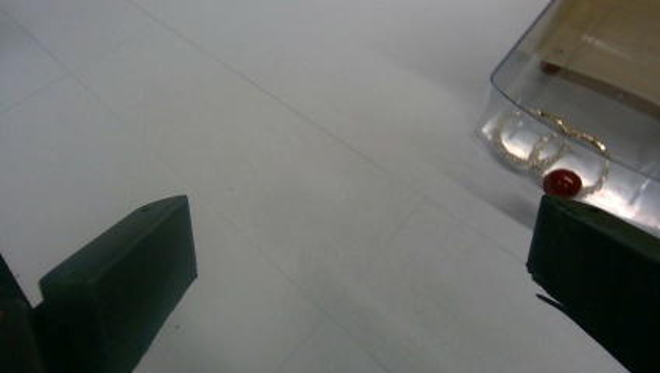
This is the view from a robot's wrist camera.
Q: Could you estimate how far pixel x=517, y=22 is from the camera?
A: 291 millimetres.
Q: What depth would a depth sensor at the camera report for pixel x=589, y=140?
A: 222 millimetres.
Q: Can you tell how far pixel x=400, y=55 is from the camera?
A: 279 millimetres.
